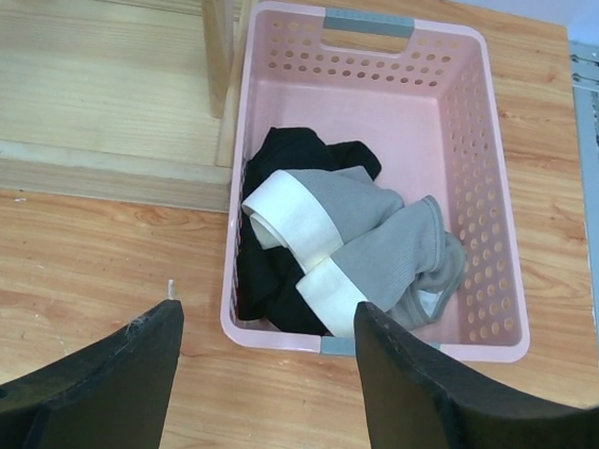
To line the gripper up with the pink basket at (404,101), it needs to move 12.8 centimetres right.
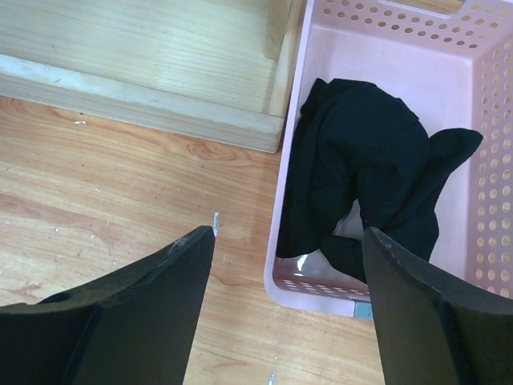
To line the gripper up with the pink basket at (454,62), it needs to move 17.6 centimetres right.
